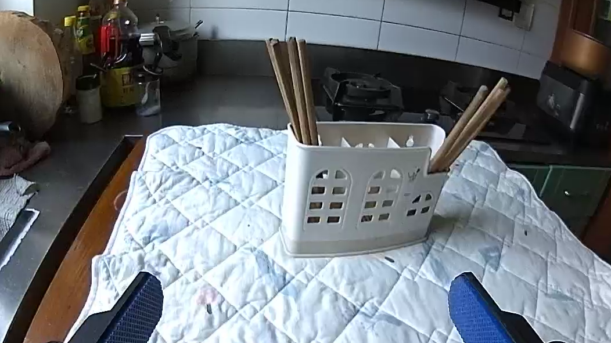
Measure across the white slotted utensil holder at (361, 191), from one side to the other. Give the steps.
Physical size ≈ 15.4 cm
Opposite edges: (364, 122), (364, 252)
Size in pixels = 252 − 122 = 130 px
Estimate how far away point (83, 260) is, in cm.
36.2
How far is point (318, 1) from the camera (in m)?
1.092
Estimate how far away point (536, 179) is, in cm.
89.8
